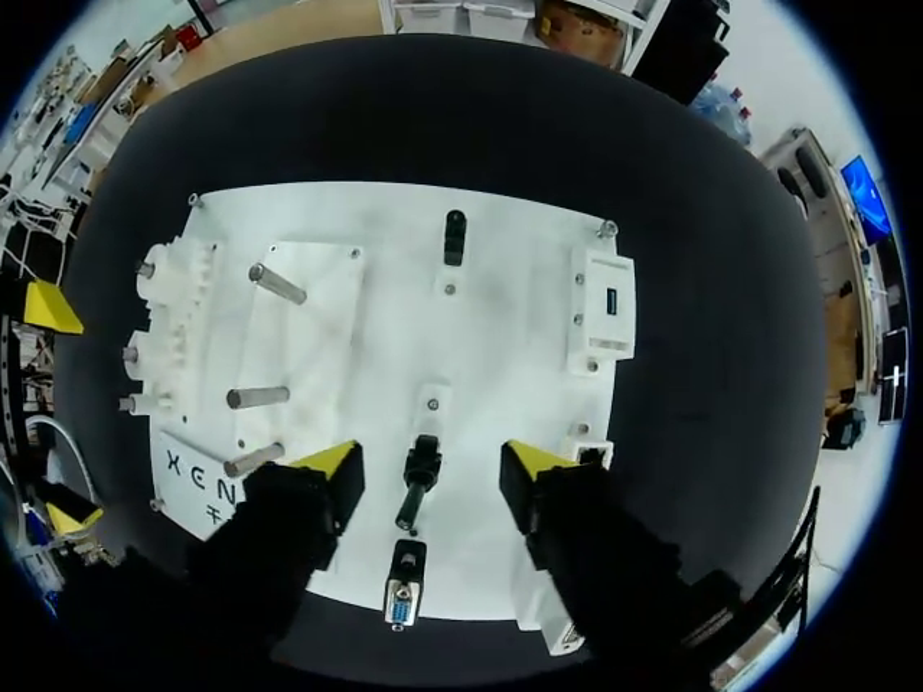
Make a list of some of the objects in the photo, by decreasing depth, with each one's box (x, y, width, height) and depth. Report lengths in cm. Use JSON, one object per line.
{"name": "white assembly board", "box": [150, 182, 466, 438], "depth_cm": 14.7}
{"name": "black cable connector", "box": [444, 210, 23, 57], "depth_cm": 10.5}
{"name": "metal peg", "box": [248, 262, 59, 42], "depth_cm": 10.1}
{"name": "metal peg", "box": [226, 386, 64, 23], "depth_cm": 9.9}
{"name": "metal peg", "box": [224, 443, 60, 36], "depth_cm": 9.7}

